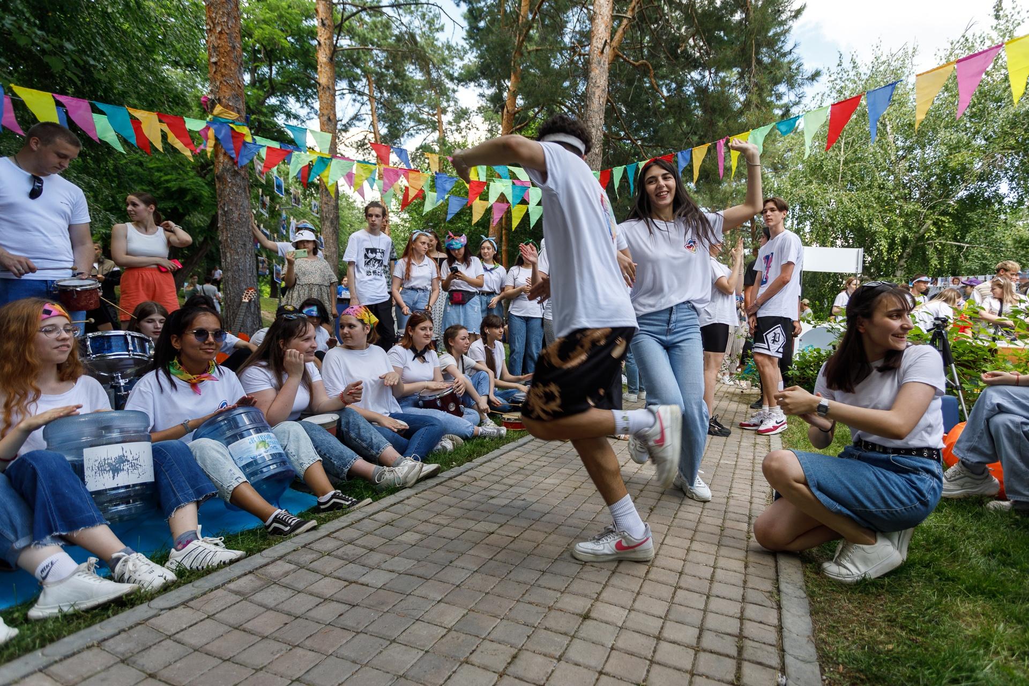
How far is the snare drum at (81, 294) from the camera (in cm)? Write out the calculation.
Endpoints: (58, 294), (100, 294)
Actual span: about 29.7 cm
Apparent span = 100 - 58 = 42 px
Focal length: about 580 px
Depth = focal length * actual span / apparent span = 580 * 29.7 / 42 = 410.1 cm
